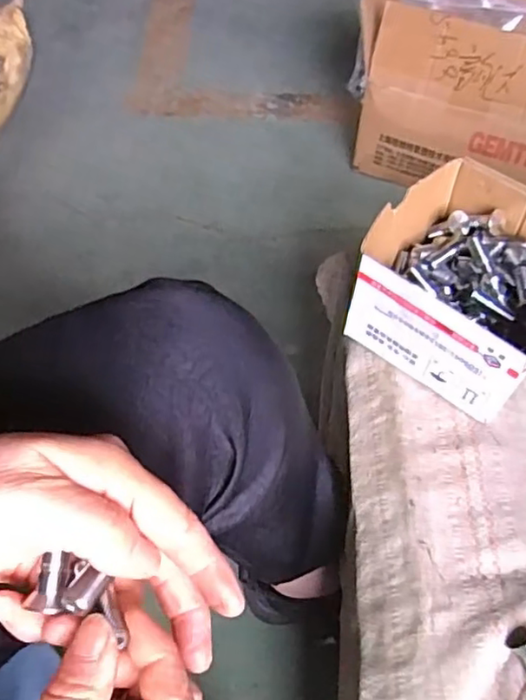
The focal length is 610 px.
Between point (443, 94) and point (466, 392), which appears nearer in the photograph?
point (466, 392)

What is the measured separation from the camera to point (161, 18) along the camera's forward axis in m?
1.469

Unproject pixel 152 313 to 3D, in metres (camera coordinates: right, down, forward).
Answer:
(-0.053, -0.017, 0.294)

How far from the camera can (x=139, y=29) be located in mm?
1477

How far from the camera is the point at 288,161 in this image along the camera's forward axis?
3.827ft

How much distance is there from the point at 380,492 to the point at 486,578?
3.28 inches

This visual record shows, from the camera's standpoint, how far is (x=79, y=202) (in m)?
1.062

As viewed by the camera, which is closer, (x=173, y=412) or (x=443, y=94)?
(x=173, y=412)

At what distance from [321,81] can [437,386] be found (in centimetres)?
106.2

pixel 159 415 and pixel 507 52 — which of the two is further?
pixel 507 52

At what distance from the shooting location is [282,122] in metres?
1.241

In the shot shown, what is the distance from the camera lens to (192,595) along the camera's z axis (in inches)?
9.51

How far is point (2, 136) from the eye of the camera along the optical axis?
1.158m

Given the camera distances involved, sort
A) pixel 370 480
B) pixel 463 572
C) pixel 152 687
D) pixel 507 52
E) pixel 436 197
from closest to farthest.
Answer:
pixel 152 687
pixel 463 572
pixel 370 480
pixel 436 197
pixel 507 52

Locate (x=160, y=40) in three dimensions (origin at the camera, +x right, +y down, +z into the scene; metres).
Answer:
(-0.231, -0.699, 1.437)

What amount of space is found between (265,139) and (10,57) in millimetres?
559

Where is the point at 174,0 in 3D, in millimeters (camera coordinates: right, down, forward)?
(-203, -811, 1482)

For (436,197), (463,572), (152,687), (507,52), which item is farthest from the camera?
(507,52)

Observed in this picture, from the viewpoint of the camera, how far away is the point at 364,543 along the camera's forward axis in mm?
385

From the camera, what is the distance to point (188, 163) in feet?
3.783

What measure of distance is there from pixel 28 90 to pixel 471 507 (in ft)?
4.049

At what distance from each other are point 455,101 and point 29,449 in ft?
3.048

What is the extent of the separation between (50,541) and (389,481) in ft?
0.808
